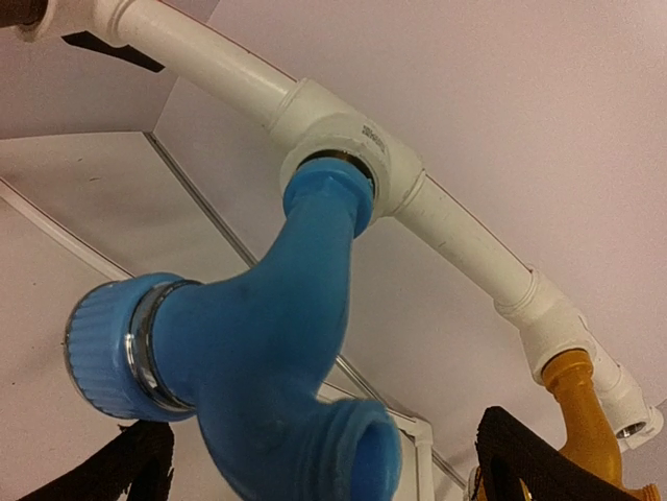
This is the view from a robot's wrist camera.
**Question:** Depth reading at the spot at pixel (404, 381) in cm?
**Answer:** That's 62.5 centimeters.

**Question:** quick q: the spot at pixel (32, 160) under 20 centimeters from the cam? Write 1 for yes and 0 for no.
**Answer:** 0

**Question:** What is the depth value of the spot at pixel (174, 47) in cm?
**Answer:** 12.7 centimeters, roughly.

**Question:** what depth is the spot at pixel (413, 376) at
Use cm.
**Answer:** 61.5 centimeters from the camera.

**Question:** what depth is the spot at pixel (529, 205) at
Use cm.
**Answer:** About 46.5 centimeters from the camera.

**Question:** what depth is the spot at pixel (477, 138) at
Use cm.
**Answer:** It's 48.2 centimeters away.

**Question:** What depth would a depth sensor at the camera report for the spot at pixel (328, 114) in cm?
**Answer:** Somewhere near 14.1 centimeters.

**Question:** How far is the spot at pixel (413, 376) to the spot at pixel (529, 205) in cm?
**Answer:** 35.8 centimeters

